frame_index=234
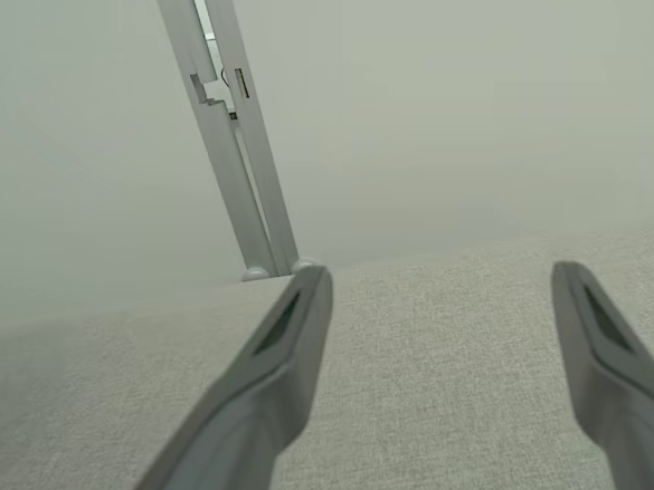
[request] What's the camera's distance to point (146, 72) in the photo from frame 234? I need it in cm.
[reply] 69.3cm.
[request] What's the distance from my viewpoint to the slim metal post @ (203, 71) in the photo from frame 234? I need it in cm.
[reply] 68.7cm.
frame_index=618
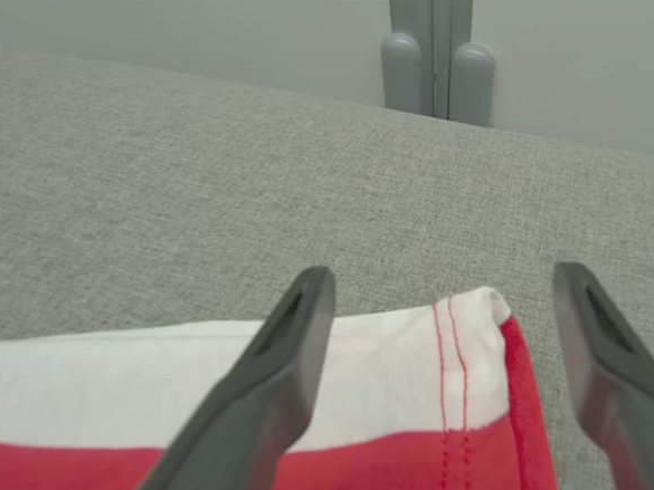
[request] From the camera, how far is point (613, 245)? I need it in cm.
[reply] 17.2cm.
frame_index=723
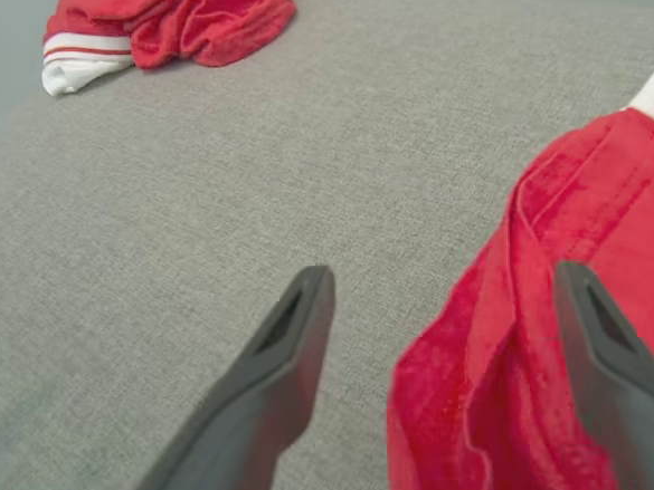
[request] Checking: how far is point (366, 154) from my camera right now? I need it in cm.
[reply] 27.2cm.
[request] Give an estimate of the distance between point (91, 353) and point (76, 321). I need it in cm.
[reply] 2.4cm.
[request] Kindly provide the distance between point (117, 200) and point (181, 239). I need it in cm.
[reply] 6.5cm.
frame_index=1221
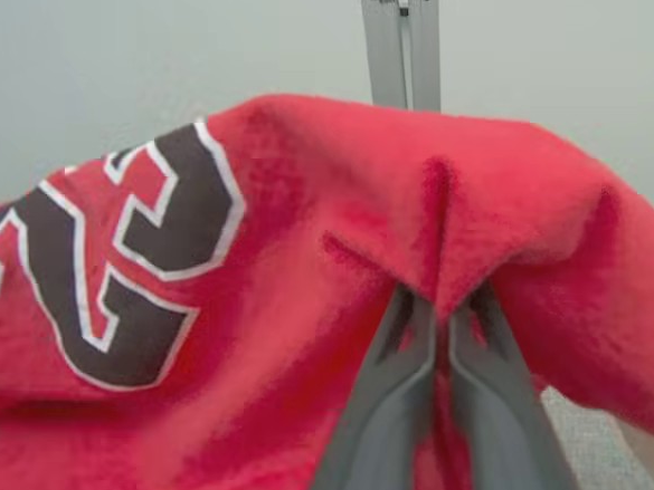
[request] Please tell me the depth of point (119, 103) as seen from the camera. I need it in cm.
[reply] 73.5cm.
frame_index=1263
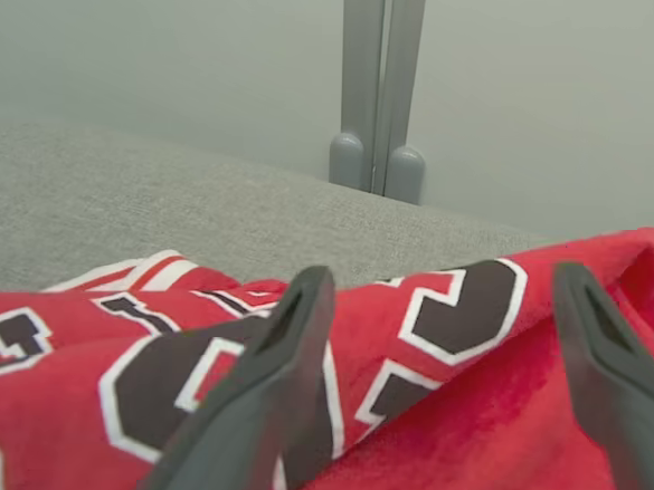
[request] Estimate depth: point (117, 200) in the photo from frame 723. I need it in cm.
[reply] 32.5cm.
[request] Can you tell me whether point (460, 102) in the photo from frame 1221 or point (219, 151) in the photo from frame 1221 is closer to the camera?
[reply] Point (219, 151) in the photo from frame 1221.
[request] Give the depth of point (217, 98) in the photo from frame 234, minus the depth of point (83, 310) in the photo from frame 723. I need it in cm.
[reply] 42.1cm.
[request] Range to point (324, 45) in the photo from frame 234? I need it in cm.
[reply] 65.6cm.
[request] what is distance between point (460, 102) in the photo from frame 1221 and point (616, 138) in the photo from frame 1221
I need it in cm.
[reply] 17.1cm.
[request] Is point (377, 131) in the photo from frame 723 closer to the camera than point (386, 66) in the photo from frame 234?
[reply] Yes.
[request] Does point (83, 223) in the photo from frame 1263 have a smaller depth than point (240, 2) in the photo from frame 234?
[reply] Yes.
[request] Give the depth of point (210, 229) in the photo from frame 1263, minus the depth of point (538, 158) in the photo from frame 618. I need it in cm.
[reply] 7.2cm.
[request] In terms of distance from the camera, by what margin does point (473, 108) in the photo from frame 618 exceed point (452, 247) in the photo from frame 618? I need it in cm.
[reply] 34.4cm.
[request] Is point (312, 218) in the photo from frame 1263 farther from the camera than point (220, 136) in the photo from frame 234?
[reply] No.
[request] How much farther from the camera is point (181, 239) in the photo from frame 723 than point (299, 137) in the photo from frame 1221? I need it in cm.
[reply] 15.8cm.
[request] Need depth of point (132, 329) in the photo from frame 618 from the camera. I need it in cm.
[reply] 16.7cm.
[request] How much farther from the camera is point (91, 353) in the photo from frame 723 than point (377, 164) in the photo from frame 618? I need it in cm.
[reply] 4.6cm.
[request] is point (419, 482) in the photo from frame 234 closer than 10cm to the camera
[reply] No.
